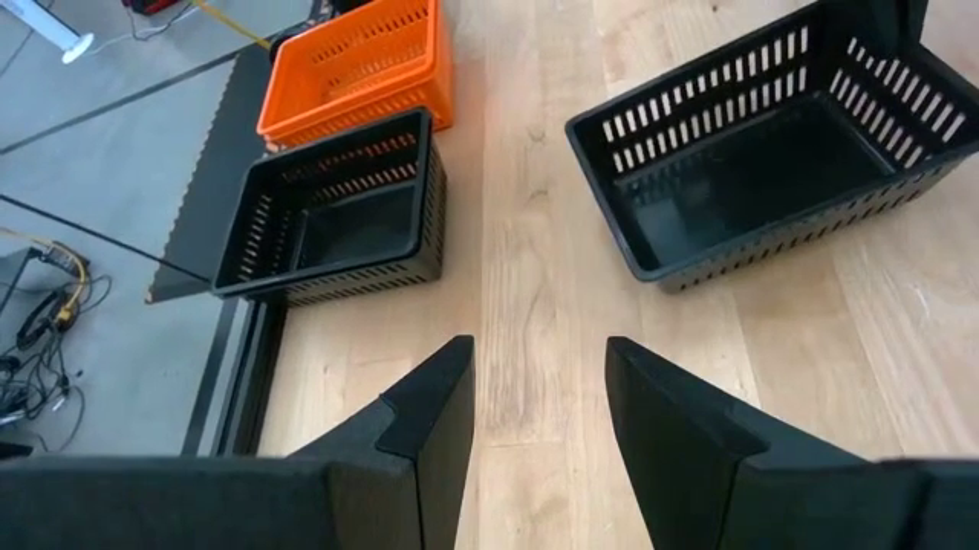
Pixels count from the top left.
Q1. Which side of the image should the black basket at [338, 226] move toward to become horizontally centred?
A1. right

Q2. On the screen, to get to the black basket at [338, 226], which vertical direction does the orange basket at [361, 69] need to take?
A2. down

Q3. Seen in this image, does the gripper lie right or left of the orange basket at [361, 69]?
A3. right

